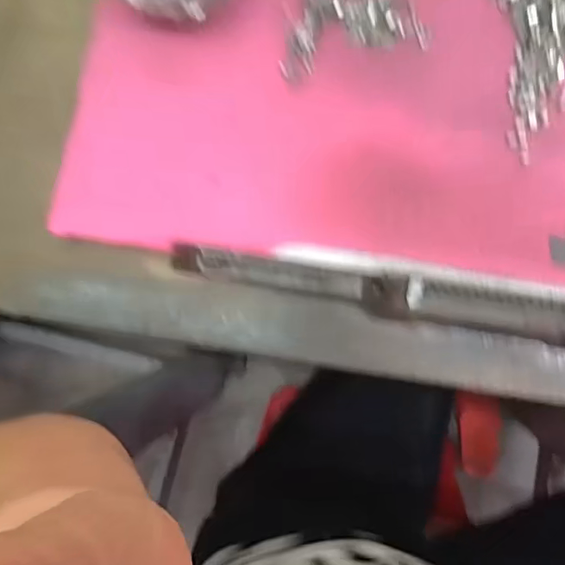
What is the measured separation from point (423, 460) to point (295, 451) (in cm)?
14.5

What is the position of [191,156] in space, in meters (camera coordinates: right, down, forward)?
(-0.058, -0.084, 0.348)

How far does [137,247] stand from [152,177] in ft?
0.16

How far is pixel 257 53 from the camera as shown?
35.9cm

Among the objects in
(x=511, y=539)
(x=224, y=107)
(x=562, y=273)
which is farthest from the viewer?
(x=511, y=539)

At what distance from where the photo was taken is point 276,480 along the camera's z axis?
0.55m

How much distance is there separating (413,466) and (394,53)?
0.42m

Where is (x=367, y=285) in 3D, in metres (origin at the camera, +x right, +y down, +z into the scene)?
(0.057, 0.002, 0.325)

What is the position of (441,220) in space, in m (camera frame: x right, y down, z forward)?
(0.112, -0.043, 0.339)

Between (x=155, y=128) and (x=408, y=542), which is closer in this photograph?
(x=155, y=128)

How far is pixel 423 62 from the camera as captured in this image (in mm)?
353

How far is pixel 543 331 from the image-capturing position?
0.32m

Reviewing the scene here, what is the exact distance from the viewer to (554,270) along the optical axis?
0.32 metres

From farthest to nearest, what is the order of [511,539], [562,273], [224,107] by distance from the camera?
[511,539], [224,107], [562,273]

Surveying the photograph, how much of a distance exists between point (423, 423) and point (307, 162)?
13.44 inches

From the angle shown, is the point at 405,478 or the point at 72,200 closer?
the point at 72,200

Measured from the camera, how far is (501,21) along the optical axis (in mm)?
345

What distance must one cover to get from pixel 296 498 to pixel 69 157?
0.41 m

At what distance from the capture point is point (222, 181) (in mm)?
351

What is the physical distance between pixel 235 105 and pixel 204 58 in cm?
3.7

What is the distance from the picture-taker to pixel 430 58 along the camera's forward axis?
1.155ft

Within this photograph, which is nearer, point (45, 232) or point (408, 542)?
point (45, 232)

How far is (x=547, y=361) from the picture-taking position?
1.079ft
